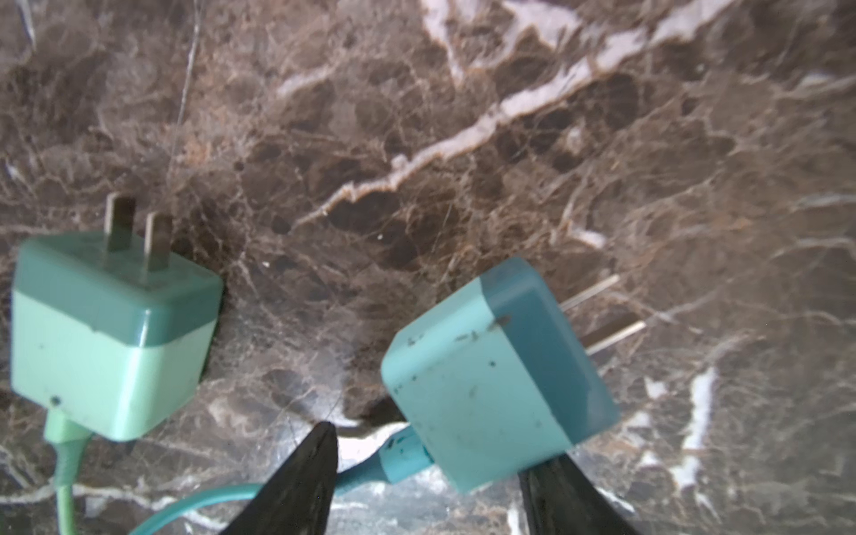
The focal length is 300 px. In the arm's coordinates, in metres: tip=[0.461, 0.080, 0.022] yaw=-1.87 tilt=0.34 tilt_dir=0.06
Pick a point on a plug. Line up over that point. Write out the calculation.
Plug: at (117, 305)
Spot straight below the gripper: (424, 436)
Offset right in the picture ≈ -0.074 m
Offset up in the picture ≈ 0.043 m
Picture right, in the arm's axes = (cos(yaw), sin(yaw)) = (cos(-1.87), sin(-1.87)) = (-0.295, -0.956)
Picture up, in the arm's axes = (-sin(yaw), cos(yaw)) = (0.956, -0.295)
Move = offset right * picture right + offset up * picture up = -0.074 * (-0.295, -0.956) + 0.043 * (0.956, -0.295) = (0.063, 0.058) m
Goal = tip + move = (0.461, 0.080) + (0.063, 0.058) = (0.524, 0.138) m
Length of the move = sqrt(0.063^2 + 0.058^2) = 0.086 m
Lined up before moving (within 0.02 m)? 0.086 >= 0.02, so no
